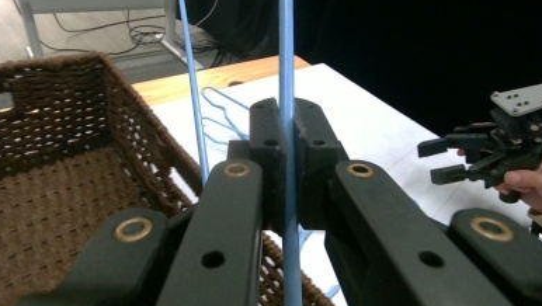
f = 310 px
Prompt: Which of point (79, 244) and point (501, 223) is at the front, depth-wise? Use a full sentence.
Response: In the comparison between point (79, 244) and point (501, 223), the closer to the camera is point (501, 223).

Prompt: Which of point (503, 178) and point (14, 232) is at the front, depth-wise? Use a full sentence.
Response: In the comparison between point (503, 178) and point (14, 232), the closer to the camera is point (14, 232).

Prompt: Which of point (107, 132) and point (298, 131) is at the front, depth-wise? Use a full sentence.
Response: In the comparison between point (107, 132) and point (298, 131), the closer to the camera is point (298, 131).

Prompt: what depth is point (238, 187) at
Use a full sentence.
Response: The scene depth at point (238, 187) is 73 millimetres.

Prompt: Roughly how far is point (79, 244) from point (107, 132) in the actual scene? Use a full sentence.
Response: The vector from point (79, 244) to point (107, 132) has a length of 157 millimetres.

